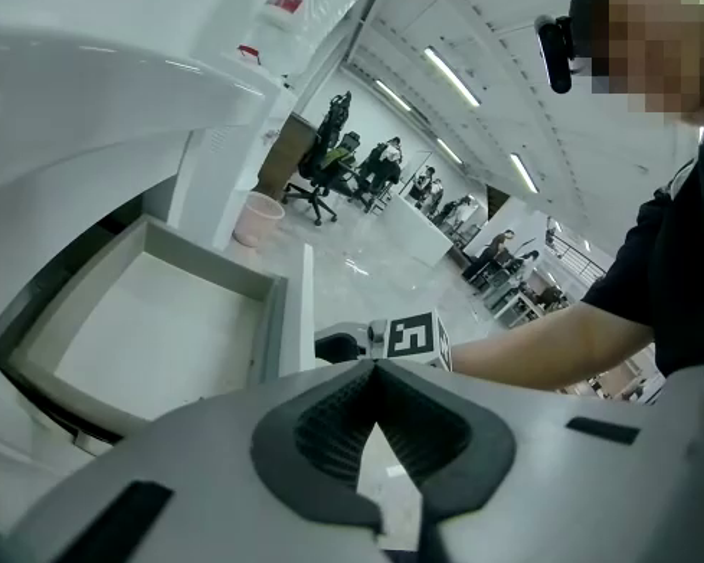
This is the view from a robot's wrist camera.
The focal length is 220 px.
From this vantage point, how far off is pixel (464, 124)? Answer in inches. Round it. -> about 154 in
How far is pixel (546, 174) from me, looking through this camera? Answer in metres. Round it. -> about 3.13 m
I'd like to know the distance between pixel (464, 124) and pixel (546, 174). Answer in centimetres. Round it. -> about 221 cm
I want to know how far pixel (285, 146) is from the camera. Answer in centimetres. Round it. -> about 144 cm
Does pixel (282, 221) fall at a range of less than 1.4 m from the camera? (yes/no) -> no
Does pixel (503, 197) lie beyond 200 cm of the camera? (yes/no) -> yes
